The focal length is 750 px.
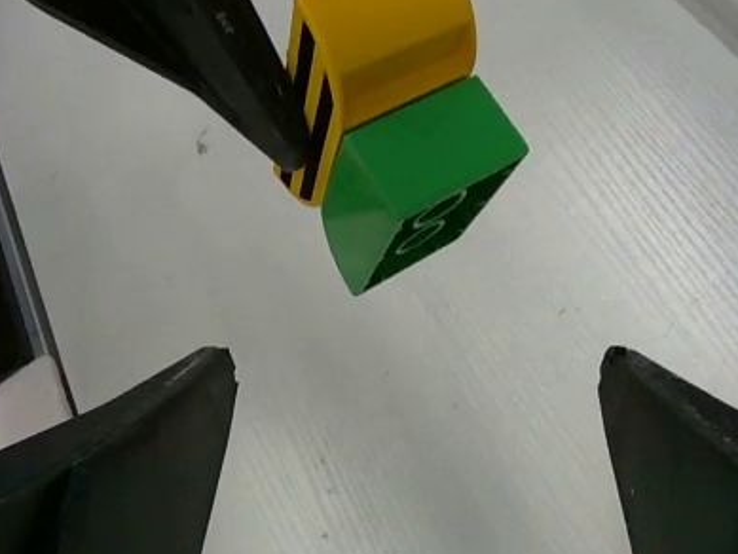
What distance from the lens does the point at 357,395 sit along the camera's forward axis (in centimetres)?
38.0

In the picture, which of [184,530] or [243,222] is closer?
[184,530]

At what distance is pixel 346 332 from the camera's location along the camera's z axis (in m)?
0.394

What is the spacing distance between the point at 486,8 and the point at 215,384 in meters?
0.349

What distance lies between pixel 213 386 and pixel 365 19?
0.071 m

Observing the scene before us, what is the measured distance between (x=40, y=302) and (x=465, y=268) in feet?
0.912

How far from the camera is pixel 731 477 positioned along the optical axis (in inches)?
3.30

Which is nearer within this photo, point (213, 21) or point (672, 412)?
point (672, 412)

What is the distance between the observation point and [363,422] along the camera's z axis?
0.375m

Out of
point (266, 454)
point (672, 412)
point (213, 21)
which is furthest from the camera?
point (266, 454)

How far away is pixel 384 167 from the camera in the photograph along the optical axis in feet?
0.440

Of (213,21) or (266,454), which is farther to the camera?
(266,454)

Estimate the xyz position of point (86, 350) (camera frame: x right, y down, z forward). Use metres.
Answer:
(-0.168, 0.043, 0.456)

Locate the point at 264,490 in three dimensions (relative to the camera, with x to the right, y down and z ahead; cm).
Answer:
(-5.2, 10.7, 38.3)

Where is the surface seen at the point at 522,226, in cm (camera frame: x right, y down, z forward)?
(7.8, -2.6, 37.5)

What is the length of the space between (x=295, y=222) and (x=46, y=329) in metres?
0.176

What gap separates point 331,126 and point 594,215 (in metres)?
0.254

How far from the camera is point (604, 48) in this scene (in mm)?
390

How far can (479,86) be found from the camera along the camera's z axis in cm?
14.1

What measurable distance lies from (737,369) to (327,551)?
206 mm

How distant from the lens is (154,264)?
1.501 ft

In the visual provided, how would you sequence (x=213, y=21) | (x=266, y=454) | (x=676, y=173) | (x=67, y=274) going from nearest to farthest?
(x=213, y=21), (x=676, y=173), (x=266, y=454), (x=67, y=274)

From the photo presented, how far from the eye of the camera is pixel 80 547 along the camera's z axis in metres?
0.087
